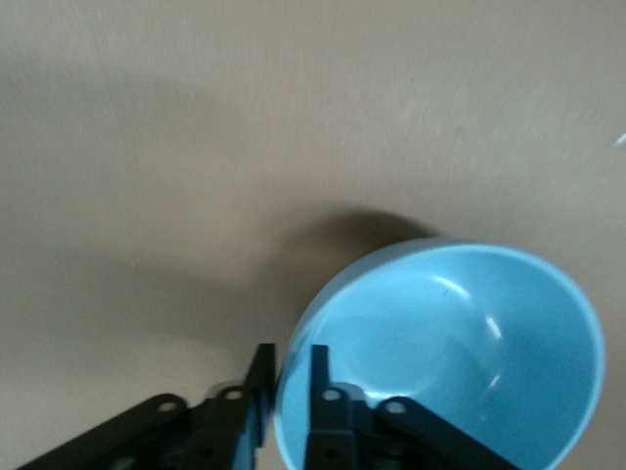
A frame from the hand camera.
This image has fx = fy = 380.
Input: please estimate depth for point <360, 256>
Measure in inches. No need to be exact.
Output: It's roughly 7 in from the lens.
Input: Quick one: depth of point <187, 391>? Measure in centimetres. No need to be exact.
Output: It's about 19 cm away.
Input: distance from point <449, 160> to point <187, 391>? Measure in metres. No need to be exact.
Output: My estimate is 0.17 m.
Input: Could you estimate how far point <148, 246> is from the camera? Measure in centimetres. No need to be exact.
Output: 16 cm or so.
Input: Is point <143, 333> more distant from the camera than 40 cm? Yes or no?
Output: No.
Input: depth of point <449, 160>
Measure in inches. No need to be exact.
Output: 7 in or so.
